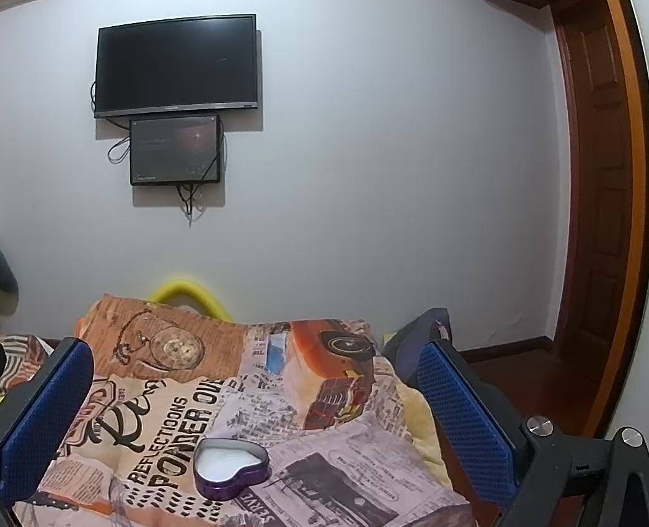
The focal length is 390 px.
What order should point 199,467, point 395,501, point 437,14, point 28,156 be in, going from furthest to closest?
point 437,14
point 28,156
point 199,467
point 395,501

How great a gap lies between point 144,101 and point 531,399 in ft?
7.37

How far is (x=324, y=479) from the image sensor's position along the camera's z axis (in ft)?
1.45

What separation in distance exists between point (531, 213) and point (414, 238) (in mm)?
756

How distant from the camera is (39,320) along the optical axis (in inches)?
60.52

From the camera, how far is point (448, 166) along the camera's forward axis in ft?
5.78

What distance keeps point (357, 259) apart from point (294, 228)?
320 mm

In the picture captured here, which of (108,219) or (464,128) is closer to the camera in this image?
(108,219)

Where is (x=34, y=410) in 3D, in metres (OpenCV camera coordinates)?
(-0.062, 0.035, 0.063)

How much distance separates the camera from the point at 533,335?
2094mm

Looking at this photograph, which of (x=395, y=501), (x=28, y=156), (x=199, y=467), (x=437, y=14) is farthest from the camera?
(x=437, y=14)

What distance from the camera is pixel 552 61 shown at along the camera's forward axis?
68.99 inches

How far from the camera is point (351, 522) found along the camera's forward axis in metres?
0.36

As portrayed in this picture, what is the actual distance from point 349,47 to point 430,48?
16.72 inches

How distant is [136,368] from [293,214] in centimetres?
107.7

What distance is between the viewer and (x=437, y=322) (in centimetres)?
164.4

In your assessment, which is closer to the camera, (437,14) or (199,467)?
(199,467)

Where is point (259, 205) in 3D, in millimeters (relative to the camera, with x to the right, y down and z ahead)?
(-277, -250, 1634)

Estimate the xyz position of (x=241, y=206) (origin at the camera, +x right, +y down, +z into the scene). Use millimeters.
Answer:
(-354, -247, 1621)

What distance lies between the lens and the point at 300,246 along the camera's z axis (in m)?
1.70

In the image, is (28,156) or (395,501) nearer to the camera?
(395,501)

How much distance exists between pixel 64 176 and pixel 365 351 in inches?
59.07

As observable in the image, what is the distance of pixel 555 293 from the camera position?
2010mm
